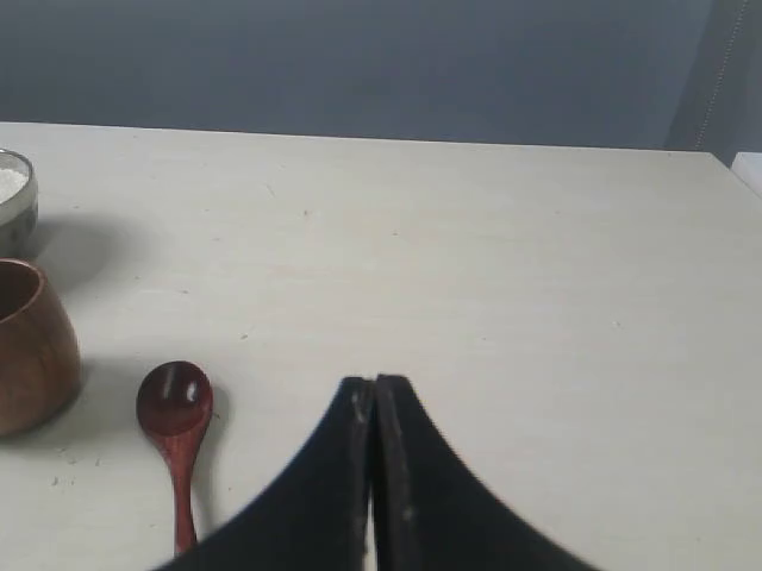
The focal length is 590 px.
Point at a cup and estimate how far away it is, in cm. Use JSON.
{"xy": [38, 342], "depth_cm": 30.2}
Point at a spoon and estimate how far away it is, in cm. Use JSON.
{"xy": [175, 399], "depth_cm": 32.9}
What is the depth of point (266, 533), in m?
0.065
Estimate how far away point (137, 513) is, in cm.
28.8
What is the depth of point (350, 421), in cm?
9.5
